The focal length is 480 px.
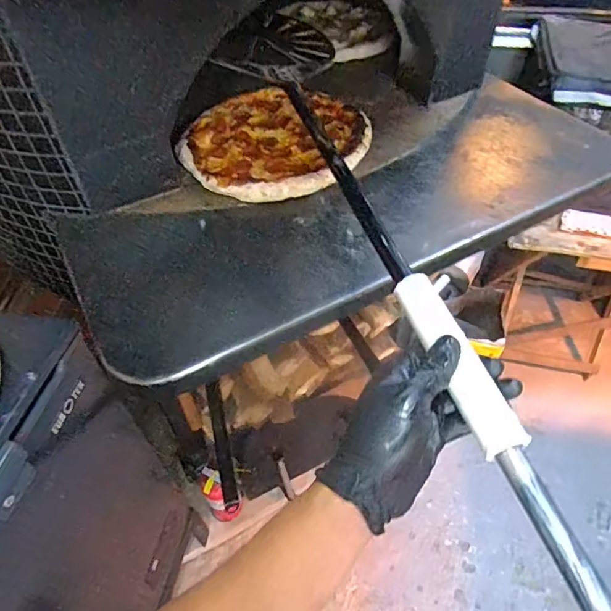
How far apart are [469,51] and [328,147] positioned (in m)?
0.46

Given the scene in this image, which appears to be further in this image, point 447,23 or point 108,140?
point 447,23

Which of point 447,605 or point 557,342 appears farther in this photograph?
point 557,342

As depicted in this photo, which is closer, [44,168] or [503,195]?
[44,168]

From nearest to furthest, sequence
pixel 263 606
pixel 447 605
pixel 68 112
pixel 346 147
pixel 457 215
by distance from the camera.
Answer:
pixel 263 606
pixel 68 112
pixel 457 215
pixel 346 147
pixel 447 605

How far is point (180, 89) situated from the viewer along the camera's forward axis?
2.005 feet

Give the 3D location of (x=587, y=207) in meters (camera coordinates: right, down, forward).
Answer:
(0.815, -0.282, 1.387)

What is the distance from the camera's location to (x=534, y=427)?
164.9 centimetres

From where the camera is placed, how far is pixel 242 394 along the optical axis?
1.15 meters

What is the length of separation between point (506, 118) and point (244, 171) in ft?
1.47

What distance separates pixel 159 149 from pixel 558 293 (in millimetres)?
1828

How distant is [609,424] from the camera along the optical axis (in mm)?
1720

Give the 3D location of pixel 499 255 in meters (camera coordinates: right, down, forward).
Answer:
(0.790, -0.202, 1.955)

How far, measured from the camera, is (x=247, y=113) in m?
0.81

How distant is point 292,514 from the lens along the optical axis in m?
0.32

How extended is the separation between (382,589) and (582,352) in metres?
1.13

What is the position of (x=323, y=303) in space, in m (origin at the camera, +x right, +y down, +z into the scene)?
(0.020, -0.002, 0.554)

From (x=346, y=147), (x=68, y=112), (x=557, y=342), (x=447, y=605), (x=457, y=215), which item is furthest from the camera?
(x=557, y=342)

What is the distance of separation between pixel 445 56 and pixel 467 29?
0.164 feet

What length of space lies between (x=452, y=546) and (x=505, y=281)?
95.2 centimetres

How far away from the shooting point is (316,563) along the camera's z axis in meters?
0.31

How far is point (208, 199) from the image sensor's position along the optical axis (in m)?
0.68

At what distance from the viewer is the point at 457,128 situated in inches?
31.19
